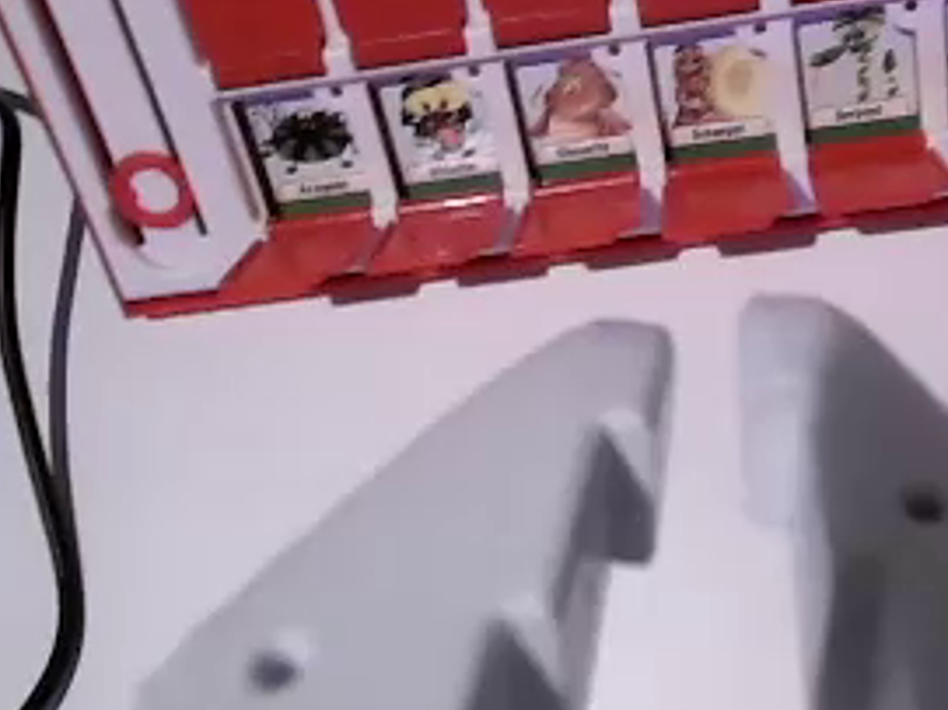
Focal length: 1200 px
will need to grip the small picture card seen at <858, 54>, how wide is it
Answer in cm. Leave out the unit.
2.4
